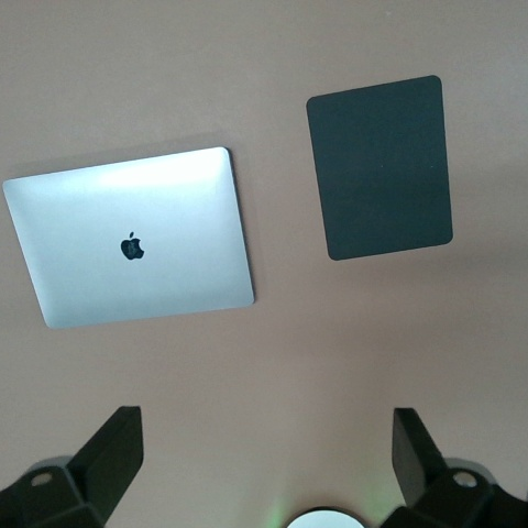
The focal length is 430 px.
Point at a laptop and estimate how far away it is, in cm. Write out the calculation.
Position in the image: (138, 239)
Edges: (25, 258), (241, 225)
Span in pixels = sqrt((241 - 25)**2 + (258 - 225)**2) = 219 px
Actual span ~ 30.4 cm
Distance = focal length * actual span / span in pixels = 430 * 30.4 / 219 = 59.7 cm
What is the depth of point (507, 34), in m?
0.49
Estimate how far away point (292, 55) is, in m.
0.51
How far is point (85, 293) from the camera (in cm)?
58.9
